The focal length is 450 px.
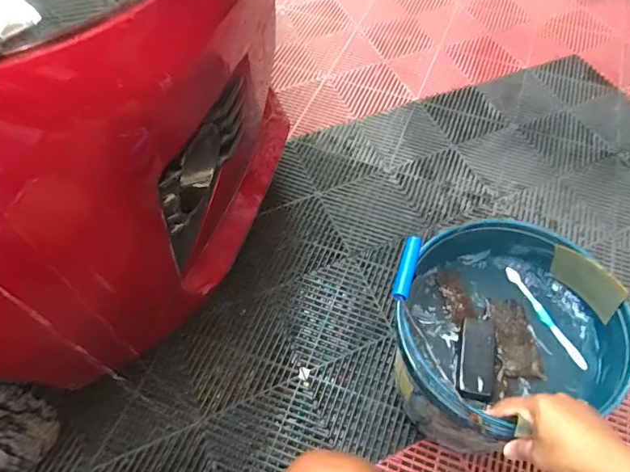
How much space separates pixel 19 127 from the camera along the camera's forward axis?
426 mm

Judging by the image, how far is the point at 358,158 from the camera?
3.937ft

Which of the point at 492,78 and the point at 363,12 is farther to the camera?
the point at 363,12

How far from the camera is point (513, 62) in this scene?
1.460 m

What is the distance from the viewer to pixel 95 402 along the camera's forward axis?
869 mm

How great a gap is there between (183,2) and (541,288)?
63.7 cm

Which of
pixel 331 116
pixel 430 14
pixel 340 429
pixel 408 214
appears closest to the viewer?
pixel 340 429

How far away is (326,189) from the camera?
1.148 meters

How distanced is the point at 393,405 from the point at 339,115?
0.813m

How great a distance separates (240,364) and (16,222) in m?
0.488

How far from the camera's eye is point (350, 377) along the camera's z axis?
34.54 inches

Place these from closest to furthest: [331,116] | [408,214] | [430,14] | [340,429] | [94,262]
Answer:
[94,262] < [340,429] < [408,214] < [331,116] < [430,14]

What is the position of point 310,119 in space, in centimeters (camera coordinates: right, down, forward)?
(-1.0, -33.5, 129.5)

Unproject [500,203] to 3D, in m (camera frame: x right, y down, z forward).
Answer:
(0.471, -0.083, 1.106)

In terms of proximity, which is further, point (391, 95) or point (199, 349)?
point (391, 95)

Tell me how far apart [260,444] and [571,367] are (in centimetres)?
53.9

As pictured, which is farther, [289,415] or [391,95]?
[391,95]

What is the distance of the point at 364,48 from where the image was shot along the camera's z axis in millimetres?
1475

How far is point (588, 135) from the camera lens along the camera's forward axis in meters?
1.262

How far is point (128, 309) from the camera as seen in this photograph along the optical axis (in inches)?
24.64

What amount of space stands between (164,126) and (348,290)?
1.868 ft

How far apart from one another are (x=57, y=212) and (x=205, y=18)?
0.904 ft

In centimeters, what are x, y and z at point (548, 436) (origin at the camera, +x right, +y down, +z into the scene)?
(24.3, 20.8, 44.8)
